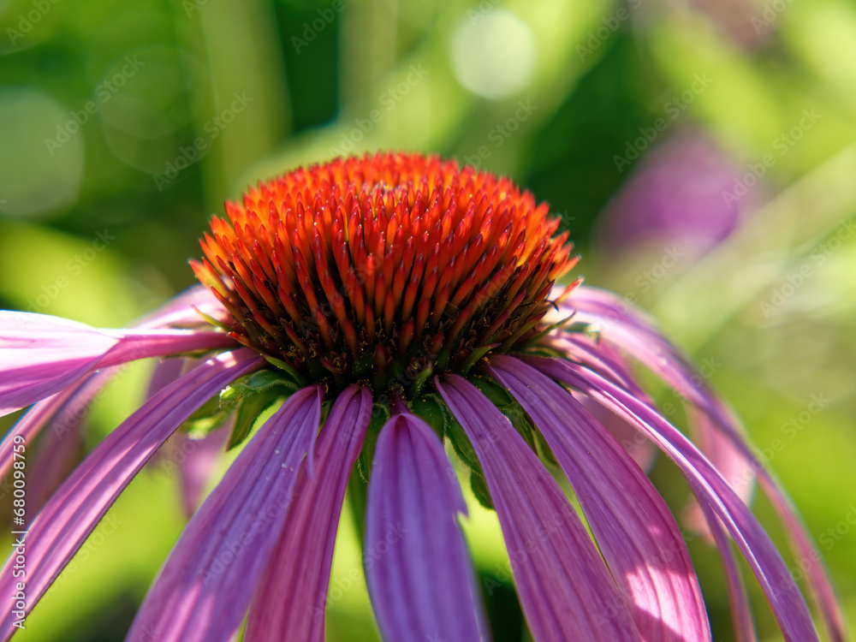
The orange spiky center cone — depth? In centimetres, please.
8.3cm.

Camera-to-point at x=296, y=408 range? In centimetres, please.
7.9cm.

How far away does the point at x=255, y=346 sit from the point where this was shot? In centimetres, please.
8.6cm.

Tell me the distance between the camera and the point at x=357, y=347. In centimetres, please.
8.2cm.

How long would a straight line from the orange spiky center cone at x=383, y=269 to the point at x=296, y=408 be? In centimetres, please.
1.4cm.

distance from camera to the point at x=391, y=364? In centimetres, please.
8.2cm.

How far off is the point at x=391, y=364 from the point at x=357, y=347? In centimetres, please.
0.3cm.

